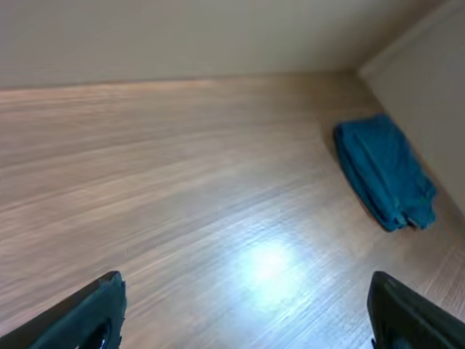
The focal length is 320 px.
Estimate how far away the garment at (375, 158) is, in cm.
64.5
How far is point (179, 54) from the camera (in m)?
0.451
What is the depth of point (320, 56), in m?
0.705
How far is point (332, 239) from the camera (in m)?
0.501
